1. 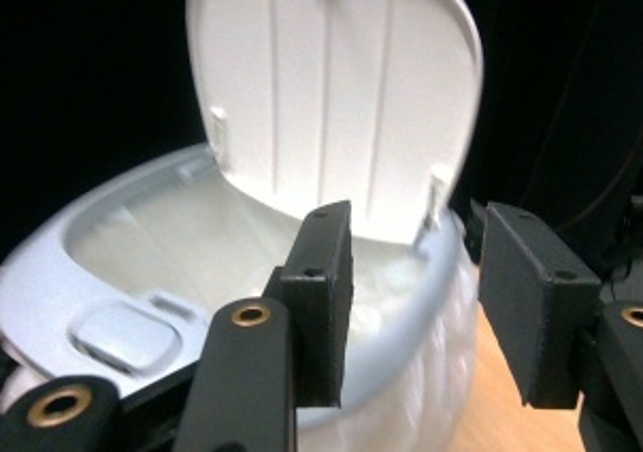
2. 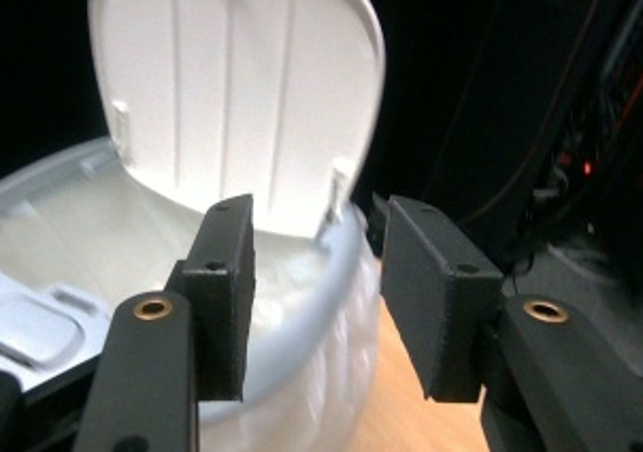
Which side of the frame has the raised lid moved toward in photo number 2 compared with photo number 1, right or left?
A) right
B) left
B)
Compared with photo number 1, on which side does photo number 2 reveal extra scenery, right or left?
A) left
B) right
B)
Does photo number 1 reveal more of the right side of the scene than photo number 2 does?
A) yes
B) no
B)
